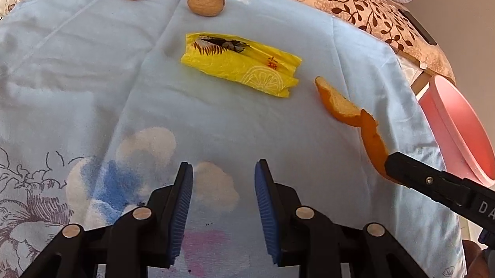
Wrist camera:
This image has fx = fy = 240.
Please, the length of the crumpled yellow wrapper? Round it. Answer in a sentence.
It's about 9 centimetres long.
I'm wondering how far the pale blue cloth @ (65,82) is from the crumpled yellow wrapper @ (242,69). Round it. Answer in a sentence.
I get 13 centimetres.
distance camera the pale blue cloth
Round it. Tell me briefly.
Maybe 15 centimetres.
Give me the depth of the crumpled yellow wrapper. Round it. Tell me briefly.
17 centimetres from the camera.
